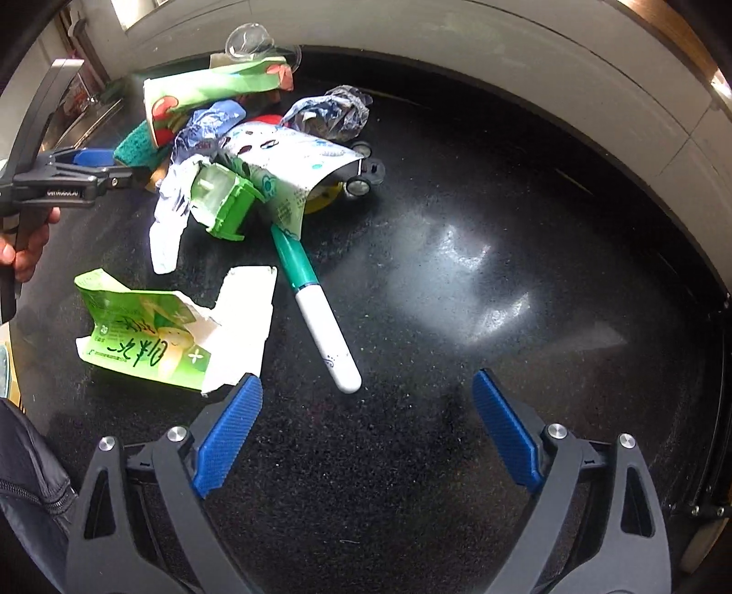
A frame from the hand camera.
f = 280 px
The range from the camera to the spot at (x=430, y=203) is 16.7 cm.
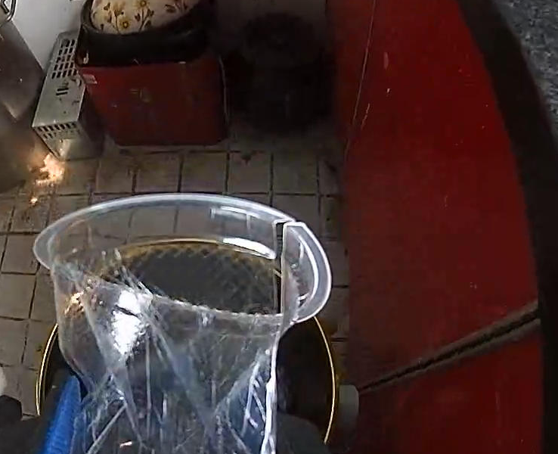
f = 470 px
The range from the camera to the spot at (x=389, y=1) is 42.9 cm.
